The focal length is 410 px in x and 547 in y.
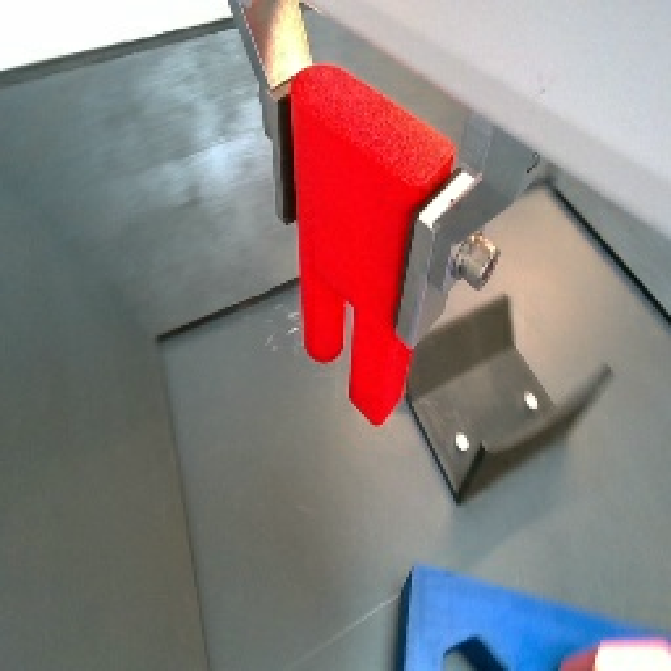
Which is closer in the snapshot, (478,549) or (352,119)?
(352,119)

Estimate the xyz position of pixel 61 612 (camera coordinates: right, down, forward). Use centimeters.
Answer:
(-14.9, 11.5, 22.7)

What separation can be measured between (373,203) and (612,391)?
0.379 metres

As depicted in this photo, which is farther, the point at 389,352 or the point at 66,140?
the point at 66,140

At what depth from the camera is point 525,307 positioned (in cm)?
43.3

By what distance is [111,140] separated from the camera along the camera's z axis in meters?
0.382

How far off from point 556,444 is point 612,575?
0.083m

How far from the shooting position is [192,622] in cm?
28.2

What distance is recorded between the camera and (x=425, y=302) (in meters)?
0.118

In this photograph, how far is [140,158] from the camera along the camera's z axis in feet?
1.274

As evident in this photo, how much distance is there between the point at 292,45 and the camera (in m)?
0.127

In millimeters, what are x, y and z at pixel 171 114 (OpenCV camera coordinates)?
(-151, -163, 395)

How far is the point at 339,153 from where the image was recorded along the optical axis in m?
0.117

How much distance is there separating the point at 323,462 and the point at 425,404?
0.329 ft

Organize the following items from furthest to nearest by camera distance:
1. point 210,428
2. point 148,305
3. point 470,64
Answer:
point 148,305 > point 210,428 > point 470,64

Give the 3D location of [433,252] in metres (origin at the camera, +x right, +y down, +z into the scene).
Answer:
(0.027, -0.016, 0.104)

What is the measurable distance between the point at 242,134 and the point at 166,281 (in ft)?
0.439

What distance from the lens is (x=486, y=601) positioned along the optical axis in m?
0.256

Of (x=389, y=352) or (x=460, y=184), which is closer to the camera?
(x=460, y=184)

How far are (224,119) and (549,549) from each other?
409mm

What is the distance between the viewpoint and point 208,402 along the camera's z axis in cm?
37.9

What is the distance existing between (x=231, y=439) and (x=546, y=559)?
0.266m

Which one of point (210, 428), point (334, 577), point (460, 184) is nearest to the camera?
point (460, 184)
